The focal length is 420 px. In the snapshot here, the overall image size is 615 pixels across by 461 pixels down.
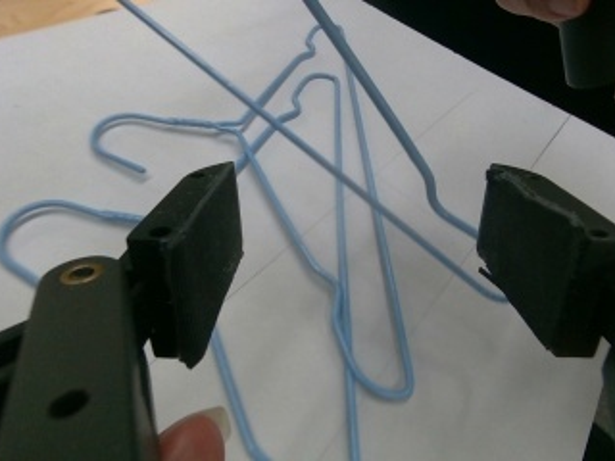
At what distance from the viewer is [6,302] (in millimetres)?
219

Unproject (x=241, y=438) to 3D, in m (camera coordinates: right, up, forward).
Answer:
(-0.031, -0.097, 0.196)

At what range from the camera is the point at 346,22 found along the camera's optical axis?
47.5 centimetres

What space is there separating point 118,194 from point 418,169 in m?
0.221

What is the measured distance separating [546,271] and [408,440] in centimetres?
15.9

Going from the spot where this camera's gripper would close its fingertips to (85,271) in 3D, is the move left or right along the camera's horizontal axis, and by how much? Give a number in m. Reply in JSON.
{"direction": "left", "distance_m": 0.051}

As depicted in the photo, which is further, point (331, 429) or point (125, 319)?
point (331, 429)

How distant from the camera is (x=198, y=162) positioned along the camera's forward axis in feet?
0.988

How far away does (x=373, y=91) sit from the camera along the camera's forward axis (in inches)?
14.91

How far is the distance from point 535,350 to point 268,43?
0.358 m

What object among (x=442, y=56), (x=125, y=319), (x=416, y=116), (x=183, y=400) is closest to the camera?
(x=125, y=319)

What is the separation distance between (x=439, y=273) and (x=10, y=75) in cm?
34.5

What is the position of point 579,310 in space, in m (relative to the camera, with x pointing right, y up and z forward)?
(0.052, -0.015, 0.076)

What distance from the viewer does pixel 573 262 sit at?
74 mm

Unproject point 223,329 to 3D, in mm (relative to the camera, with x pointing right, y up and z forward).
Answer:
(-45, -53, 228)

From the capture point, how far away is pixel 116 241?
0.824 ft

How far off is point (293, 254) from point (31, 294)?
0.463 feet

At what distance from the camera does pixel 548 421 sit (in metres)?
0.224

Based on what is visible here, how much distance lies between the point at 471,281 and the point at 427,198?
7.4 cm

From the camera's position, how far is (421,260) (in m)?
0.279

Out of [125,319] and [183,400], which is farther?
[183,400]

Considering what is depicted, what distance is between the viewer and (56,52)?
350 mm

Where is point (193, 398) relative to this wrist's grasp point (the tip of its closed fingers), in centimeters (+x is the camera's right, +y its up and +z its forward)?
(-6.6, -8.6, 9.7)

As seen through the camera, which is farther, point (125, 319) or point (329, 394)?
point (329, 394)

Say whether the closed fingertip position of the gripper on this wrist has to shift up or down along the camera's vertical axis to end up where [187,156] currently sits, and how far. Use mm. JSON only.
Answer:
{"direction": "up", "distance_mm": 48}

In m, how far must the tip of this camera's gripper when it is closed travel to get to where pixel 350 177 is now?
0.214

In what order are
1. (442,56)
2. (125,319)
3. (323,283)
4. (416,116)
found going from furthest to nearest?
(442,56) → (416,116) → (323,283) → (125,319)
